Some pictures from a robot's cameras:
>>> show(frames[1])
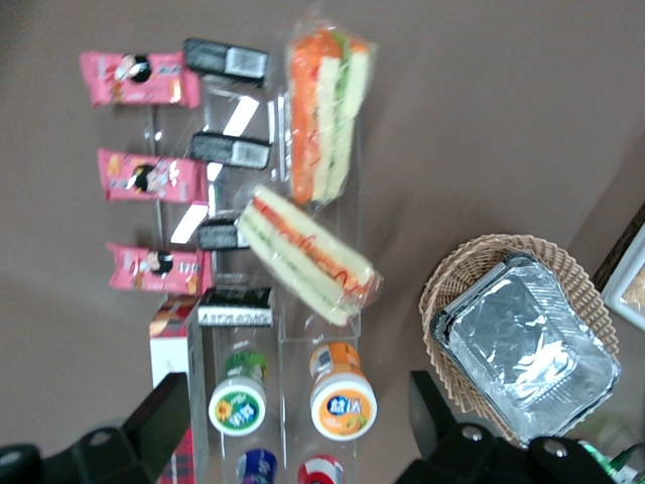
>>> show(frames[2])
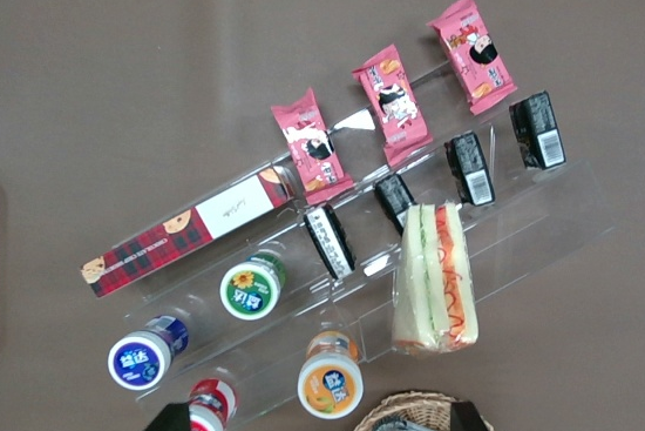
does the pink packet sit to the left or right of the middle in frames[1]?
left
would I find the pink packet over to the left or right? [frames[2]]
right
